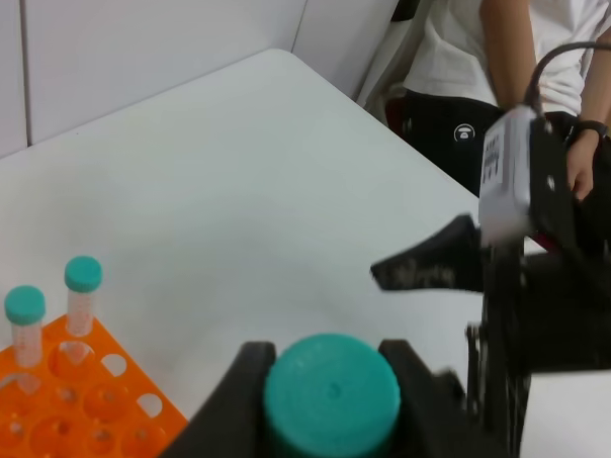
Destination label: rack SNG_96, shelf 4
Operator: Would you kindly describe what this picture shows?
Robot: A black gripper is above a pale table with an orange rack holding small tubes, while a person and another black gripper-like device are on the right.
Operator: Which one is more in the foreground, pixel x=112, y=383 or the test tube near x=331, y=393?
Robot: test tube near x=331, y=393
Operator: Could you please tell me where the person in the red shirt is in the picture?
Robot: The person at the top right is actually wearing a white shirt, not a red one.
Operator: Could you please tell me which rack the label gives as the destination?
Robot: Rack SNG_96
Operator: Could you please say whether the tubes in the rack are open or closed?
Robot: Closed with caps
